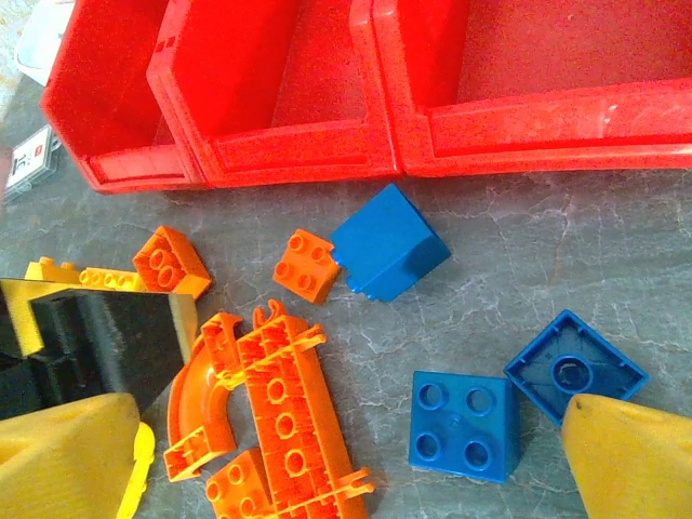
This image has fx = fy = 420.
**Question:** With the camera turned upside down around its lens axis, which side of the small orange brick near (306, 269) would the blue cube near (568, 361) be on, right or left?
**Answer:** Left.

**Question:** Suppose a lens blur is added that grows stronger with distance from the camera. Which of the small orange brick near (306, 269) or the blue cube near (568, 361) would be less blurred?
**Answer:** The blue cube.

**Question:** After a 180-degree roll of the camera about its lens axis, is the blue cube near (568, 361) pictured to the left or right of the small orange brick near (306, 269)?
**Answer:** Left.

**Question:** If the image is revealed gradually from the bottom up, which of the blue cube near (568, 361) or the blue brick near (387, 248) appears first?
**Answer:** The blue cube.

